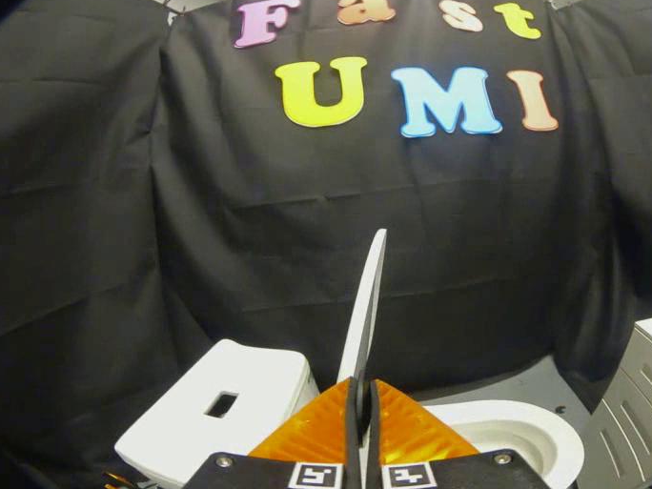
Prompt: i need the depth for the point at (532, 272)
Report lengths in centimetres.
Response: 103.1 cm

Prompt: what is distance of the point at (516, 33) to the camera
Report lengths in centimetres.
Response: 87.8 cm

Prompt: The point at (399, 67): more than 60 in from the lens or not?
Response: no

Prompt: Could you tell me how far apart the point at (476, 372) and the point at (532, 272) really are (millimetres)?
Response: 549 mm

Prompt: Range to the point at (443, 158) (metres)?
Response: 0.999 m

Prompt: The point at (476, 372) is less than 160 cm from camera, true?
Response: yes

